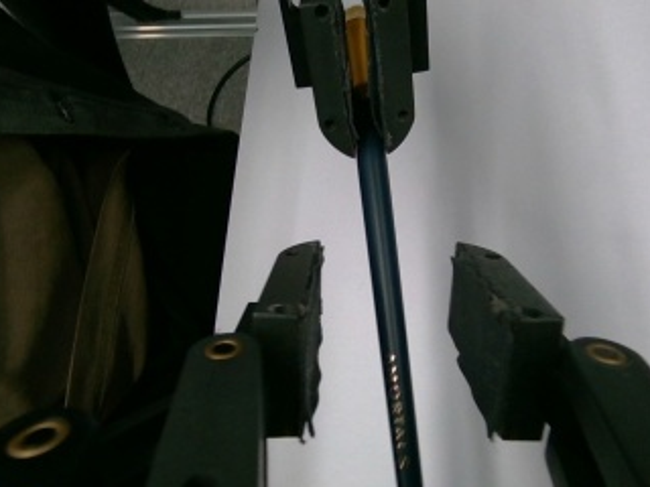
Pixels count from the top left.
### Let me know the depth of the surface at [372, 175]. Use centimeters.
11.5 centimetres.

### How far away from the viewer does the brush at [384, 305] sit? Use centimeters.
10.9 centimetres.

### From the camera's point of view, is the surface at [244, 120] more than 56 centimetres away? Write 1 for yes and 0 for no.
0

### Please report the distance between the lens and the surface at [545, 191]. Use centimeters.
23.1 centimetres.

